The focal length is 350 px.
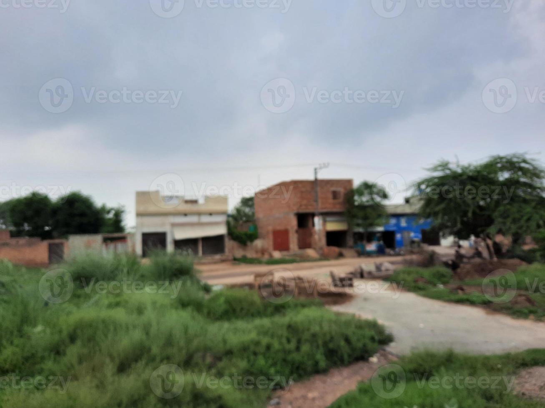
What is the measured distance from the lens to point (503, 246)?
15.5m

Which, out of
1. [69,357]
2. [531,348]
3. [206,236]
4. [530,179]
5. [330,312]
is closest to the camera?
[69,357]

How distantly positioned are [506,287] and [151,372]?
963cm

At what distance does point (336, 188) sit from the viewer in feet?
89.1

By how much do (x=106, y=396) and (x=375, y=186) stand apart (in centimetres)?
2483

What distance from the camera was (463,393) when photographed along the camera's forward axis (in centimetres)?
330

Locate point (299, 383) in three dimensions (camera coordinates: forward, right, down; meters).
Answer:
(4.39, 0.34, 2.27)

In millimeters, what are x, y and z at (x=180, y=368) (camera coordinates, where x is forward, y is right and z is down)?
(4023, -1064, 1908)

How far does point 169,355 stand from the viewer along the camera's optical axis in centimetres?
415

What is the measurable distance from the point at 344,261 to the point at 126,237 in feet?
48.2

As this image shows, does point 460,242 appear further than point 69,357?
Yes

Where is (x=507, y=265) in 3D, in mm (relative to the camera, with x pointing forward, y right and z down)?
(12406, 8411, 2214)

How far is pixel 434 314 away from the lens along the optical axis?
736 centimetres

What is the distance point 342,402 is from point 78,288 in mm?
6643

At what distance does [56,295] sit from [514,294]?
10.1 m

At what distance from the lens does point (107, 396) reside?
3102 millimetres

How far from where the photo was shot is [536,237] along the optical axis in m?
8.27

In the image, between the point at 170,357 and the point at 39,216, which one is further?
the point at 39,216

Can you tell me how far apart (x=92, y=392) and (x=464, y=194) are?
15.1 meters

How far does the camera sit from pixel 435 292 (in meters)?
9.37

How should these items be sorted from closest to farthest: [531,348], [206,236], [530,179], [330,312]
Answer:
[531,348] < [330,312] < [530,179] < [206,236]

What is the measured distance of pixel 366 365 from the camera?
16.1ft

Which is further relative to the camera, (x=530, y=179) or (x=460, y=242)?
(x=460, y=242)
